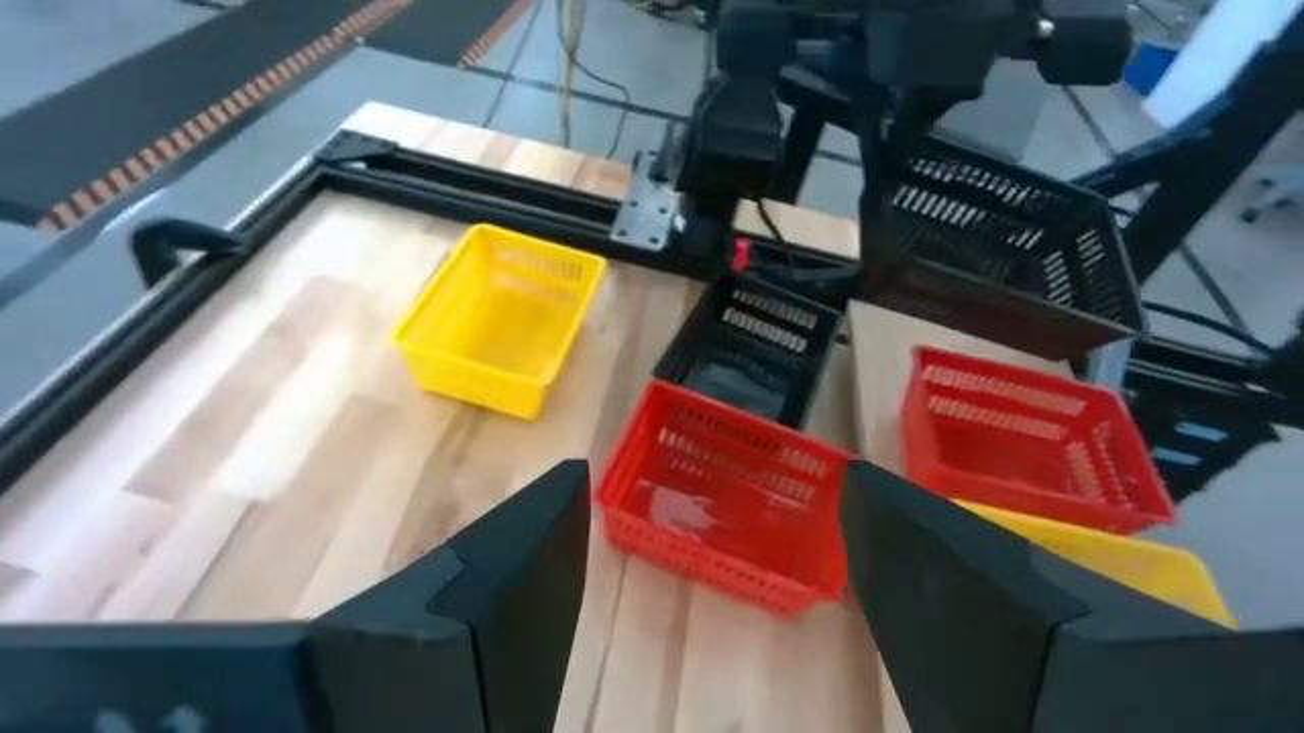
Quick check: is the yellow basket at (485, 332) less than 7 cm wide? no
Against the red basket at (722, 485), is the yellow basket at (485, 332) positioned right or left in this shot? left
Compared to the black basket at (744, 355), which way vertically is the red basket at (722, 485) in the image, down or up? down
